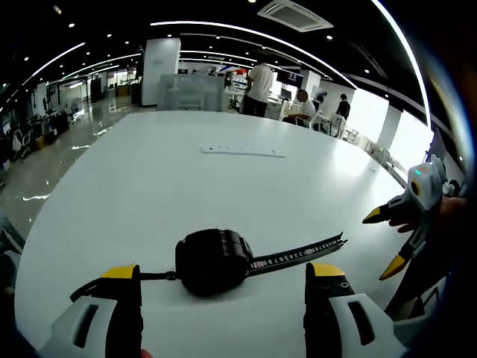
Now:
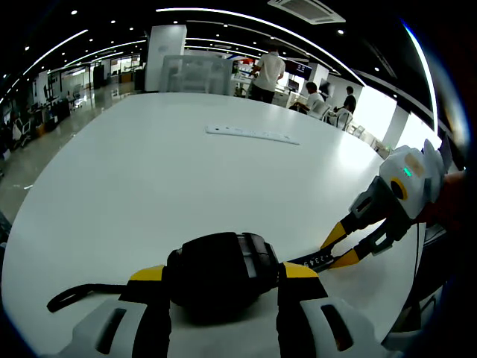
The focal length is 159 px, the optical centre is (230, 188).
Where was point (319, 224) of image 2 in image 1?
[300, 228]
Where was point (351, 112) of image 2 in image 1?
[344, 117]
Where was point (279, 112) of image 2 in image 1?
[272, 126]
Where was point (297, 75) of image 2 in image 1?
[289, 84]
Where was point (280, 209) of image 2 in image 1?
[265, 217]
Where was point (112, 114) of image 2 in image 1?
[115, 134]
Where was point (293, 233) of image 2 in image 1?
[276, 236]
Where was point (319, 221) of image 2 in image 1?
[301, 225]
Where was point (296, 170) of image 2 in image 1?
[282, 182]
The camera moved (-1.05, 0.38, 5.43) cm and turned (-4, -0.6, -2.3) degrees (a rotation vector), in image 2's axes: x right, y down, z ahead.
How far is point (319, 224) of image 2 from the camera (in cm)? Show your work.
In image 1: (300, 228)
Lens distortion: too large to triangulate
Depth ≈ 22.8 cm
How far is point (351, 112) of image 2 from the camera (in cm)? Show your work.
In image 1: (344, 117)
Lens distortion: too large to triangulate
Depth ≈ 248.0 cm
